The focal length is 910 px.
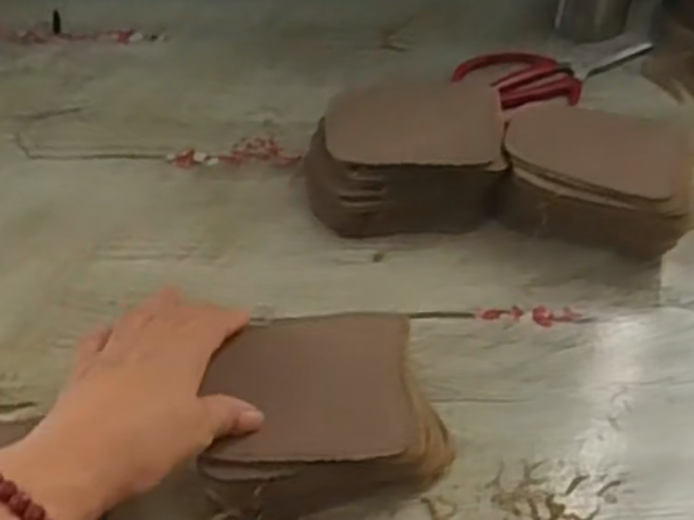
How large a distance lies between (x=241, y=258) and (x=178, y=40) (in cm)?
27.5

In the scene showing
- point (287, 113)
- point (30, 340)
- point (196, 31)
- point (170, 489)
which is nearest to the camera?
point (170, 489)

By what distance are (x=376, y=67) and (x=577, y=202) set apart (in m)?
0.262

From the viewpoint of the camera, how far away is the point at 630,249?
63.6 cm

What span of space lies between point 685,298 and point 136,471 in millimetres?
398

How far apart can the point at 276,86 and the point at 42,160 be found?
7.82 inches

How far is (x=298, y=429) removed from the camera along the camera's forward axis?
46.6cm

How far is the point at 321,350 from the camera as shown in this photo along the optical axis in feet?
1.632

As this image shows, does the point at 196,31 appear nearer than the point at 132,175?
No

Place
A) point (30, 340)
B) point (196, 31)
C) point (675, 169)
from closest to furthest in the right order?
point (30, 340), point (675, 169), point (196, 31)

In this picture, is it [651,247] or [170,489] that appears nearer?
[170,489]

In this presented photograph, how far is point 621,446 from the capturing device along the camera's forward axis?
1.743 ft

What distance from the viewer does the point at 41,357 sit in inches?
22.28

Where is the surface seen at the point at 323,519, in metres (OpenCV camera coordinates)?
(-0.013, 0.142, 0.498)

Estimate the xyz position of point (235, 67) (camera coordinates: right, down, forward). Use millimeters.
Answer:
(-95, -165, 782)

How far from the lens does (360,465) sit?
1.532ft

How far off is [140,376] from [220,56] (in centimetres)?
44.5

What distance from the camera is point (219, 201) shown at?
2.190 ft

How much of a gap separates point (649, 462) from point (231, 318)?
256mm

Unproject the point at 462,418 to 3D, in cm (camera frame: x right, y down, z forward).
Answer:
(6.9, 9.5, 54.4)

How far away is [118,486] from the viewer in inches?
14.81

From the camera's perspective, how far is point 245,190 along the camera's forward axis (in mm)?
676

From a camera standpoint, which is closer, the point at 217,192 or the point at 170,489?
the point at 170,489
